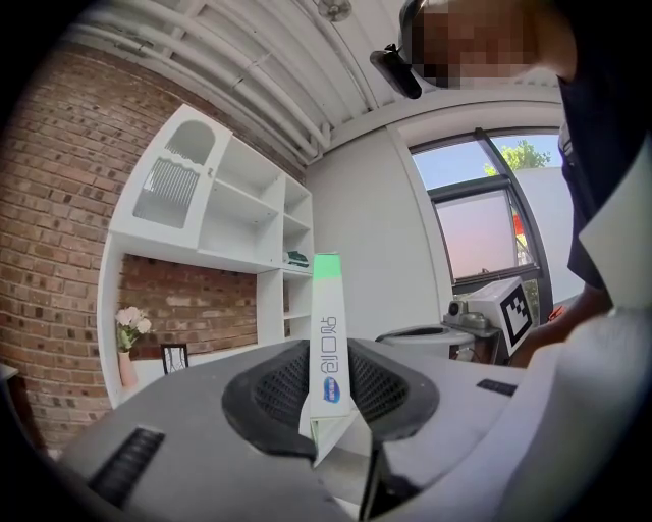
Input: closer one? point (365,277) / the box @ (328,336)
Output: box @ (328,336)
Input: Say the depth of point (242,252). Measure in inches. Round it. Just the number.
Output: 34
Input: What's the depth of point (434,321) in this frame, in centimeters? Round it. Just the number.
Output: 82
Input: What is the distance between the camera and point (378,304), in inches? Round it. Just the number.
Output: 40
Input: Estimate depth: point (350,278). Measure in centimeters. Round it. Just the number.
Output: 116
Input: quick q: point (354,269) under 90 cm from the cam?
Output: Nope.
